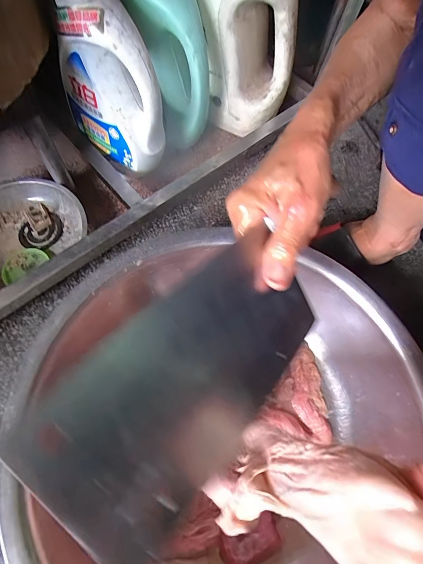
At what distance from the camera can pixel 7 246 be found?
49.5cm

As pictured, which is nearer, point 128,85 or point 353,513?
point 353,513

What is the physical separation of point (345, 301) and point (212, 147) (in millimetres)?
403

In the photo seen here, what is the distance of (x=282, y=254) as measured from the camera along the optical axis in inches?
8.94

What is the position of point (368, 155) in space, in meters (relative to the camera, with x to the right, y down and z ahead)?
(0.297, -0.242, 0.614)

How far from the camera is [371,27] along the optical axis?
0.956ft

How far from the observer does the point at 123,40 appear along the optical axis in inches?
13.84

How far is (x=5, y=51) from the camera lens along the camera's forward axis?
310 millimetres

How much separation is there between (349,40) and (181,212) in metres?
0.321

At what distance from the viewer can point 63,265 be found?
40.6cm

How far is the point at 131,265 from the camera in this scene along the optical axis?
0.366 m

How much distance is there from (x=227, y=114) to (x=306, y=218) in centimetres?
45.7

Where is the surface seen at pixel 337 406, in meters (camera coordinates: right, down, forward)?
(0.168, 0.169, 0.426)

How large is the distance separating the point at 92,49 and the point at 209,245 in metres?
0.274

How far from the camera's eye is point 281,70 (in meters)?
0.515

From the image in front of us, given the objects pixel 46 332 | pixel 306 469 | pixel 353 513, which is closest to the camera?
pixel 353 513

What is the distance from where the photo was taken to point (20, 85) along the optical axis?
33.8 cm

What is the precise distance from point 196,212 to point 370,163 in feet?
1.153

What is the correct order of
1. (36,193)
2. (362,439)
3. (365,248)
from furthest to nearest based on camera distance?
(36,193)
(365,248)
(362,439)

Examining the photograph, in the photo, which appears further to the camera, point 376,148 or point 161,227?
point 376,148

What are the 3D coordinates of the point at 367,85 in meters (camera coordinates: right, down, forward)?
(0.138, -0.176, 0.287)

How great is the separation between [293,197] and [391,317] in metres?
0.222

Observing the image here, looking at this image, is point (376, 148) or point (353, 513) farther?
point (376, 148)
